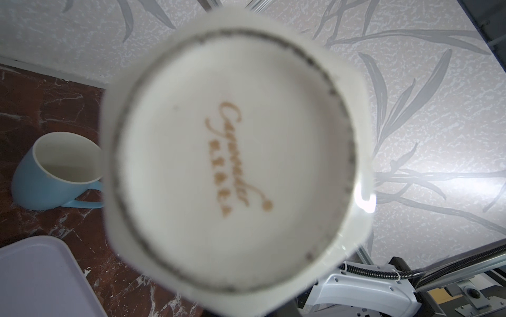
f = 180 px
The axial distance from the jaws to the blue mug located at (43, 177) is 5.0 inches.
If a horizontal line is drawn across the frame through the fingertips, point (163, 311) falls below it.
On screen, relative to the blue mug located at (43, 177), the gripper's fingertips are lower.
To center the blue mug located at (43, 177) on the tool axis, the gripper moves 10.5 inches left and 1.4 inches down.
